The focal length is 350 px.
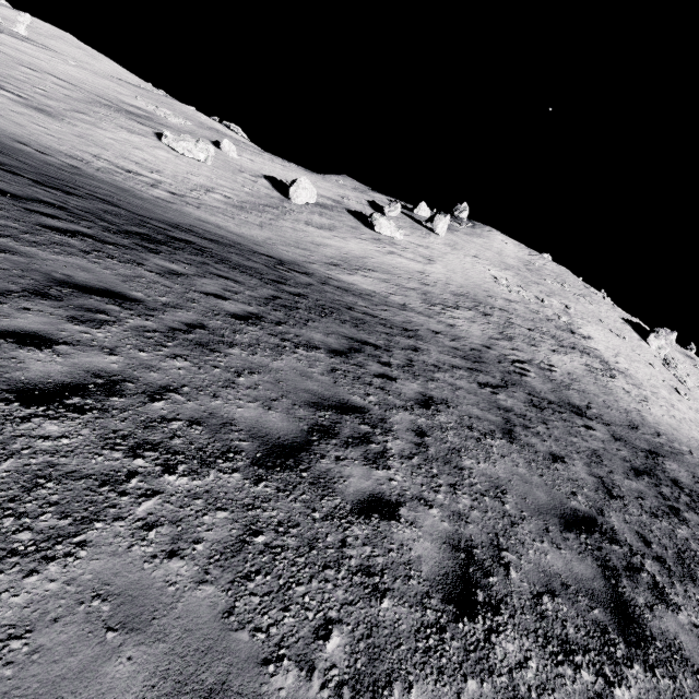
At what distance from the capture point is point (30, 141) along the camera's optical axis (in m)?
16.5

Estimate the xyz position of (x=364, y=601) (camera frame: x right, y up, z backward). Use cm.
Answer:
(11, -191, -265)

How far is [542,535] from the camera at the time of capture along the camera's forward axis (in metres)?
4.60

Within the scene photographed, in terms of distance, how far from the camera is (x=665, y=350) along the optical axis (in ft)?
151

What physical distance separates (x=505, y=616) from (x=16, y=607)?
3.51 metres

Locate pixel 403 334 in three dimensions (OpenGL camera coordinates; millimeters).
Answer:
(1920, 524, -12414)

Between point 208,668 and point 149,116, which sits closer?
point 208,668

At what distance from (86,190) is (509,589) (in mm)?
15713

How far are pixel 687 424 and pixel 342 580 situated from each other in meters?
27.6

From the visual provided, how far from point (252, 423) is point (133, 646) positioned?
7.66ft

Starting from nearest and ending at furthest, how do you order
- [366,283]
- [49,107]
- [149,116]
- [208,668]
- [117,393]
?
[208,668], [117,393], [366,283], [49,107], [149,116]

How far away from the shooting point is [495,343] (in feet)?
59.7

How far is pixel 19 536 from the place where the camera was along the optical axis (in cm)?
206

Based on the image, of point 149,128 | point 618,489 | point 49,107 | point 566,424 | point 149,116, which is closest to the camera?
point 618,489

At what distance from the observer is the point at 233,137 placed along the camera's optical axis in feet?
141

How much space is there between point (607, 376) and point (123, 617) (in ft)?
85.9

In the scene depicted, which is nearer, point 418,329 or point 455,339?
point 418,329

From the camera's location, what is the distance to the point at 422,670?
2377 mm

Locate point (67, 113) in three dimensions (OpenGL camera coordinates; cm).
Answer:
(-1878, 1573, -2325)

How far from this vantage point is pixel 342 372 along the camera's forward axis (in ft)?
22.1

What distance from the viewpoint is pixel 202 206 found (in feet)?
65.3

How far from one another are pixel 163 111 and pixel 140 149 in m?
14.8

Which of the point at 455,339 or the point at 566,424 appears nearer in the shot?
the point at 566,424
